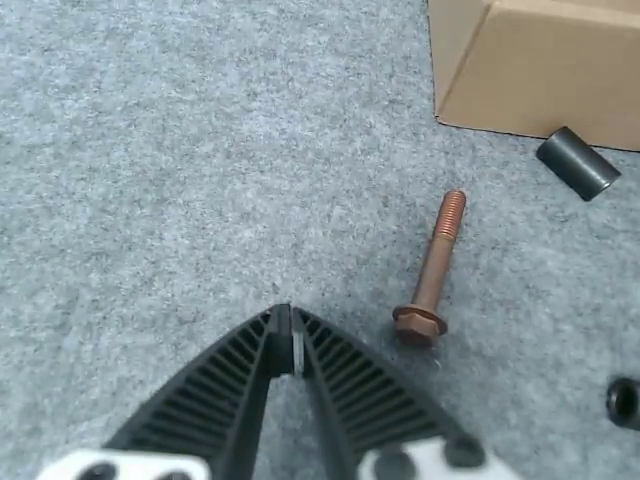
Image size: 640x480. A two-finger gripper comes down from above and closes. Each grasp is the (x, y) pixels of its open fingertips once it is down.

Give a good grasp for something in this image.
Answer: [[396, 249], [473, 275]]

